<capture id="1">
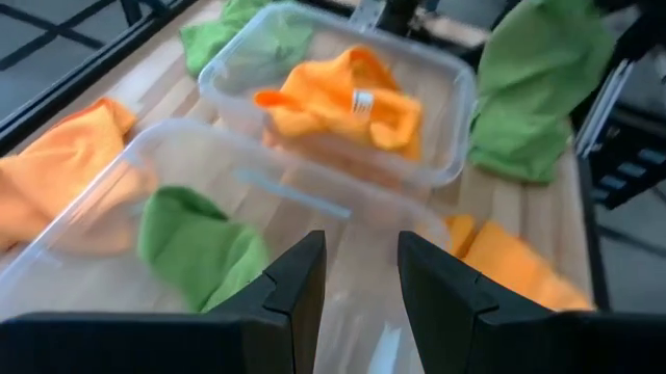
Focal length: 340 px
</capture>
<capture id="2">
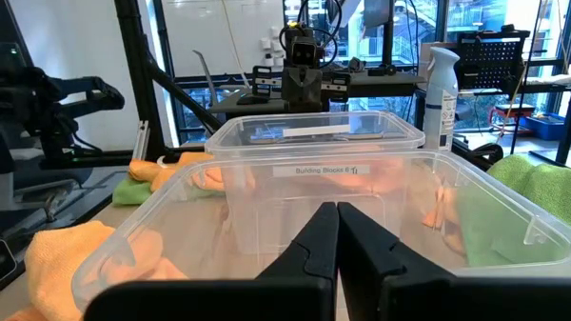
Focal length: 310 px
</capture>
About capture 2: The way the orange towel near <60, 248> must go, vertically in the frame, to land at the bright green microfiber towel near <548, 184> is up.
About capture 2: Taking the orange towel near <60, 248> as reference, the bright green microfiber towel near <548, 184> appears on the right side in the photo.
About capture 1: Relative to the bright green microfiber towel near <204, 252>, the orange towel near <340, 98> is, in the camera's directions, 12 cm right, 15 cm up and 5 cm forward.
